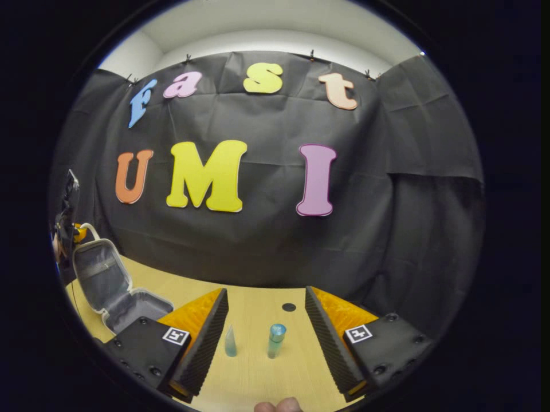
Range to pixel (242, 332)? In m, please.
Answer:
0.42
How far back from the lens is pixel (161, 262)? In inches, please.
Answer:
27
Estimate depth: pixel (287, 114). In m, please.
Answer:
0.73
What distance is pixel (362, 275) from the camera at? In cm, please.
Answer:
81
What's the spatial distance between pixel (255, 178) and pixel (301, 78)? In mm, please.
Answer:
696
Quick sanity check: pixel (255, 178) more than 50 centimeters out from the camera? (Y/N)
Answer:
Y
